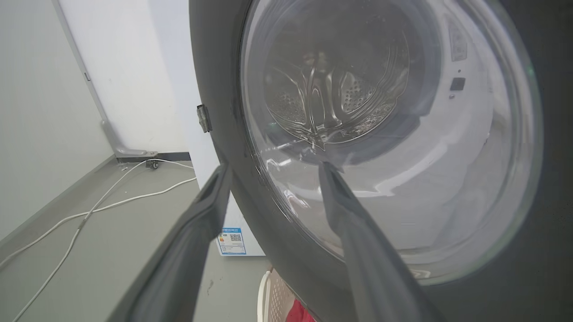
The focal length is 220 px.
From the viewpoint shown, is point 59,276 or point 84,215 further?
point 84,215

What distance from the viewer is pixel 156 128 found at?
3.532 ft

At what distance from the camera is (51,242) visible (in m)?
0.730

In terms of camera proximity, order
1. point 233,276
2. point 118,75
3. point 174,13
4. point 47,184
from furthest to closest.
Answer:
point 118,75, point 47,184, point 233,276, point 174,13

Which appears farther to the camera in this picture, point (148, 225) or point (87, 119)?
point (87, 119)

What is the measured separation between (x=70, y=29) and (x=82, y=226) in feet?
2.630

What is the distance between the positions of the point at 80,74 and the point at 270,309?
119.9 centimetres

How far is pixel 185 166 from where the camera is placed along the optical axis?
3.665 ft

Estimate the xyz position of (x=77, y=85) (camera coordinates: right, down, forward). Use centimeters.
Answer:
(-89.2, -30.2, 91.0)

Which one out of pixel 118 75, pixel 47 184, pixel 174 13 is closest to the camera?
pixel 174 13

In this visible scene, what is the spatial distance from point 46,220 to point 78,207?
0.111 metres

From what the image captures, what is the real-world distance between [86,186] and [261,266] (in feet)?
3.201

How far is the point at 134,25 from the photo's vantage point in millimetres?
852

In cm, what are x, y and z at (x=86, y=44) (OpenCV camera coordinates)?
(-83.6, -47.2, 88.6)

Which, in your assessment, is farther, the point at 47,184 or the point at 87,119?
the point at 87,119

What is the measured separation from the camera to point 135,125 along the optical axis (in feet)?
3.520

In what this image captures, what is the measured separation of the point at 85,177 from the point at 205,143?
0.901 metres

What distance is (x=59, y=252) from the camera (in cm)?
69.6

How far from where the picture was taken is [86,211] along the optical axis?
0.861 meters

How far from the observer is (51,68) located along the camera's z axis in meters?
0.796

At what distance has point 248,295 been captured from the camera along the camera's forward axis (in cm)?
55.2

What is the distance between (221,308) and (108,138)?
101.2 centimetres

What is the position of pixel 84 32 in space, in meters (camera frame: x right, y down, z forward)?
(-0.825, -0.511, 0.864)
